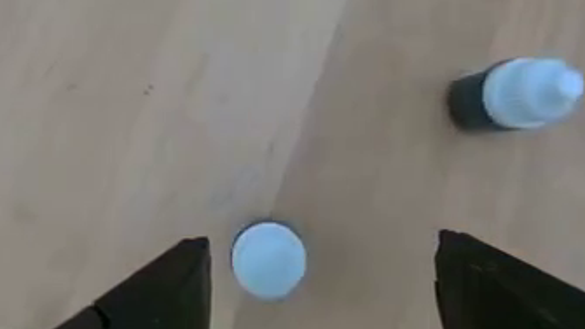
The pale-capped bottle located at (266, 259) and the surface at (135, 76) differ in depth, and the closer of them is the pale-capped bottle located at (266, 259).
